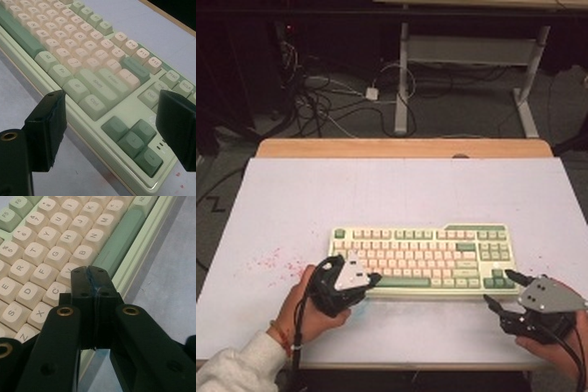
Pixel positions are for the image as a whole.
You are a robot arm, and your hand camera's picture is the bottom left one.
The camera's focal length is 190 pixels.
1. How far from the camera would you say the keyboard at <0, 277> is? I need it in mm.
142 mm
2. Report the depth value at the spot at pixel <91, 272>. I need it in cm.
10.7 cm
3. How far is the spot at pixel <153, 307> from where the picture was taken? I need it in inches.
6.1 in
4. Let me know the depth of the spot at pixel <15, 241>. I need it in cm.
15.5 cm
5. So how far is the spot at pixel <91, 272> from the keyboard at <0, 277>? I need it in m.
0.081 m
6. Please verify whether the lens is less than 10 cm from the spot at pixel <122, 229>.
nope
